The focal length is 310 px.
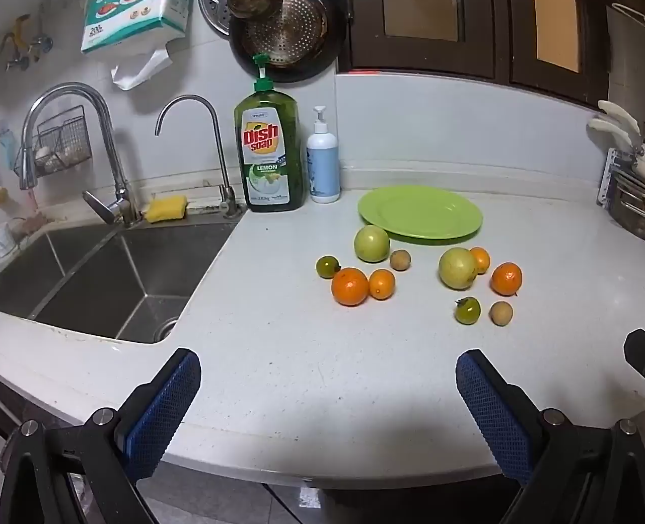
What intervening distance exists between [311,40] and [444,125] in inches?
12.67

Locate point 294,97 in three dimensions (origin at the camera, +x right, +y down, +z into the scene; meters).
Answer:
(-0.058, -0.336, 0.567)

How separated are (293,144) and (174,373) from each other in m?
0.496

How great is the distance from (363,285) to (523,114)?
1.865 feet

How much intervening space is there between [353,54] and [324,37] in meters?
0.129

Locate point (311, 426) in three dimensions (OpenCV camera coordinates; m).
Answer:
(-0.009, 0.133, 0.225)

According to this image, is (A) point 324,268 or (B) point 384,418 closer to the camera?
(B) point 384,418

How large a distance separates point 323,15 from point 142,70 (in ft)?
1.238

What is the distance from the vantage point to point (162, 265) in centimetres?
66.8

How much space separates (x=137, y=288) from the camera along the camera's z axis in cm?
68.2

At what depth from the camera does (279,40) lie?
463mm

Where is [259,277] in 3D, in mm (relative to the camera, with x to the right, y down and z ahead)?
(-84, 20, 405)

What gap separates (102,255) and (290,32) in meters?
0.603

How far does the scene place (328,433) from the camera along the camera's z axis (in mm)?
219

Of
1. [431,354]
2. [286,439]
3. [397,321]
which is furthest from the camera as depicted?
[397,321]

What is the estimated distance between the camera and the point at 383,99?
556 mm

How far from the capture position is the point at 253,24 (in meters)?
0.445

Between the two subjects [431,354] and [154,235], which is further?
[154,235]

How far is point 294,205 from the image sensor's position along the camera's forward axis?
1.891 ft

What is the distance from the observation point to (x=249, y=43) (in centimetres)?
47.0

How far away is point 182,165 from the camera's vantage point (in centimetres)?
66.3

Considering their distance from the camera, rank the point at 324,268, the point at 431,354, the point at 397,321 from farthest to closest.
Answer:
the point at 324,268, the point at 397,321, the point at 431,354

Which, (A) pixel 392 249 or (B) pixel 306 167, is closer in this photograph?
(A) pixel 392 249
